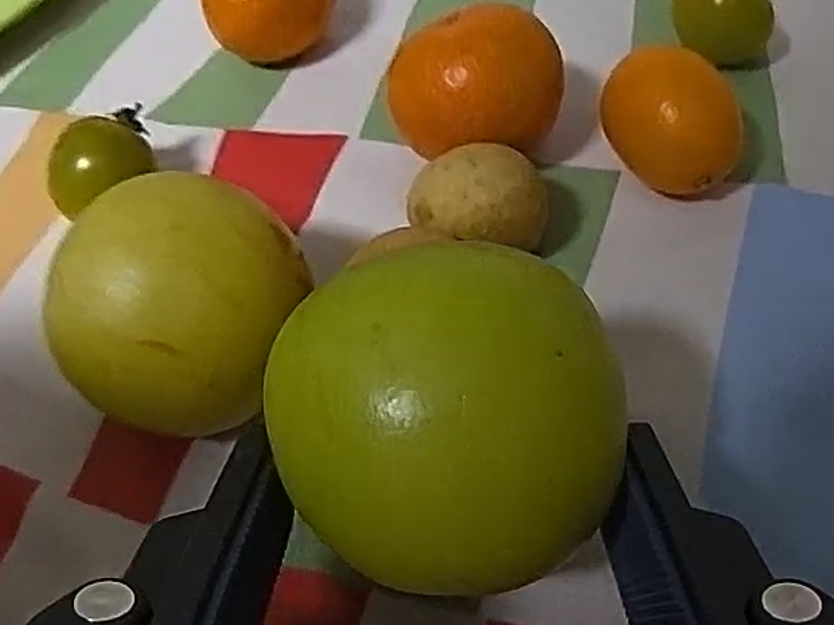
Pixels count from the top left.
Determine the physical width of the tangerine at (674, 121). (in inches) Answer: 1.4 in
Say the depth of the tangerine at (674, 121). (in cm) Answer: 17.4 cm
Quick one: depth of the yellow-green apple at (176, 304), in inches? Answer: 5.1 in
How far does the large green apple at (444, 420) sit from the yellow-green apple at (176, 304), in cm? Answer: 5.8 cm
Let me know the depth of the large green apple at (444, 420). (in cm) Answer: 9.1 cm
